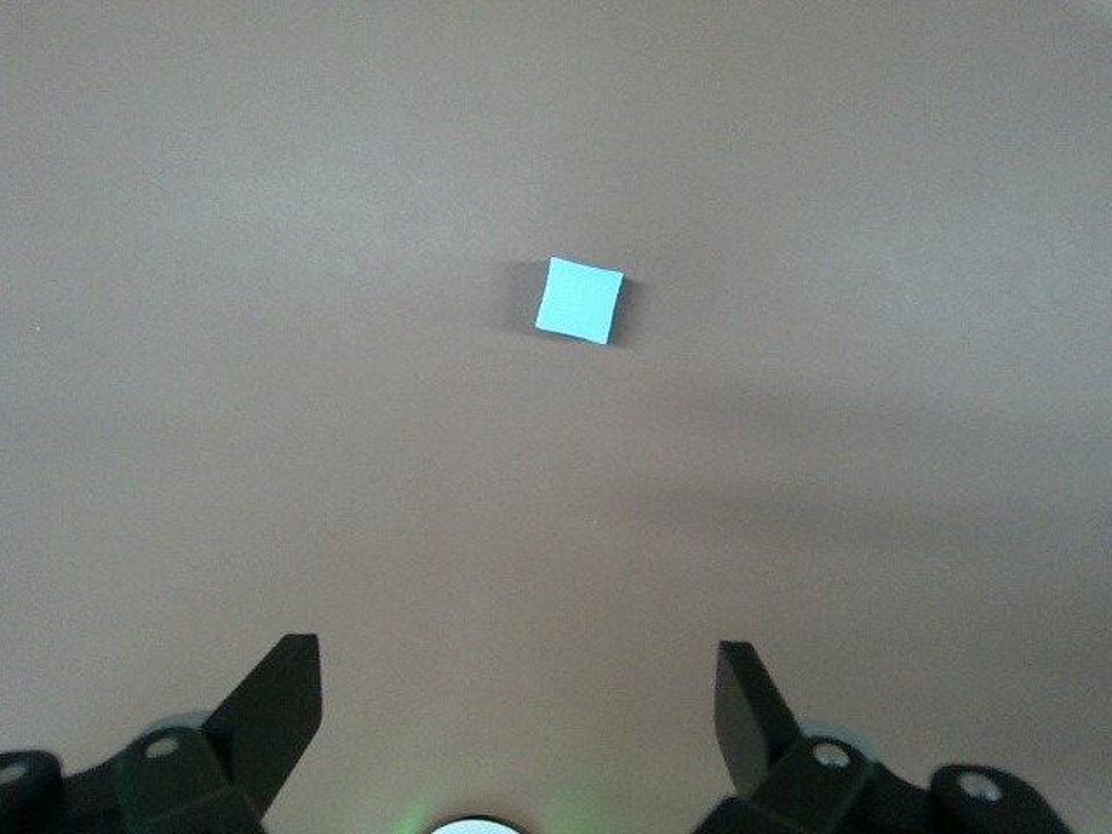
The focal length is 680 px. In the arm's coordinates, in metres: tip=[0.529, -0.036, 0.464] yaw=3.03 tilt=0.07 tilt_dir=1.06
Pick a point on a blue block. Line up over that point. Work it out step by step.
Blue block: pixel (579, 299)
Spot straight below the gripper: (563, 417)
Gap right in the image ≈ 0.016 m
Gap up in the image ≈ 0.105 m
Image right, in the arm's axes = (cos(yaw), sin(yaw)) = (cos(3.03), sin(3.03)) = (-0.994, 0.111)
Image up, in the arm's axes = (-sin(yaw), cos(yaw)) = (-0.111, -0.994)
Move = gap right · image right + gap up · image up = 0.016 · (-0.994, 0.111) + 0.105 · (-0.111, -0.994) = (-0.028, -0.103) m
New position = tip + move = (0.529, -0.036) + (-0.028, -0.103) = (0.501, -0.139) m
Length of the move = √((-0.028)² + (-0.103)²) = 0.107 m
Already lined up (within 0.02 m)? 0.107 ≥ 0.02, so no
